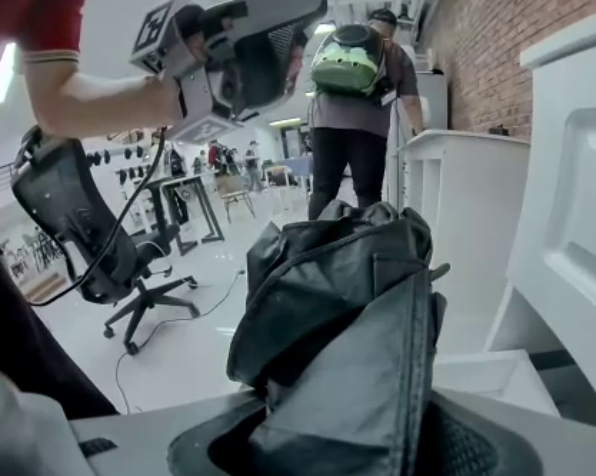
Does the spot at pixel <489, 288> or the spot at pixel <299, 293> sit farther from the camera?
Depth comparison of the spot at pixel <489, 288> and the spot at pixel <299, 293>: the farther is the spot at pixel <489, 288>.
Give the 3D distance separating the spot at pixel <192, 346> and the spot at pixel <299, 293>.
The spot at pixel <192, 346> and the spot at pixel <299, 293> are 1049 mm apart.
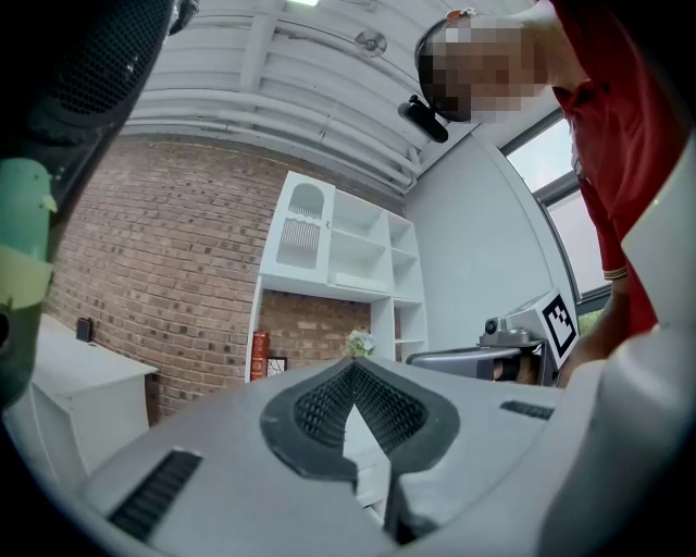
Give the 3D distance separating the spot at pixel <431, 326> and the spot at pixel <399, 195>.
The spot at pixel <431, 326> and the spot at pixel <399, 195> are 1589 mm apart.
